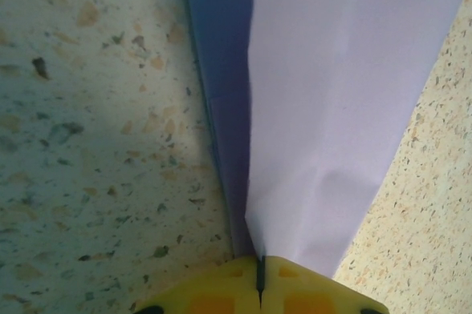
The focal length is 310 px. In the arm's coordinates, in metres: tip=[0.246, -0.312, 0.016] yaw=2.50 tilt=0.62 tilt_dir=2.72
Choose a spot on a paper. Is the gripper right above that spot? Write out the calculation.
Paper: at (347, 39)
Spot straight below the gripper: (251, 264)
Offset right in the picture: about 0.032 m
Offset up in the picture: about 0.065 m
Picture right, in the arm's axes = (cos(yaw), sin(yaw)) = (cos(2.50), sin(2.50)) = (-0.801, 0.598)
Picture up, in the arm's axes = (-sin(yaw), cos(yaw)) = (-0.598, -0.801)
Move = offset right * picture right + offset up * picture up = 0.032 * (-0.801, 0.598) + 0.065 * (-0.598, -0.801) = (-0.065, -0.033) m
New position = tip + move = (0.246, -0.312) + (-0.065, -0.033) = (0.181, -0.345) m
Length of the move = sqrt((-0.065)^2 + (-0.033)^2) = 0.073 m
Lined up (within 0.02 m)? 0.073 >= 0.02, so no
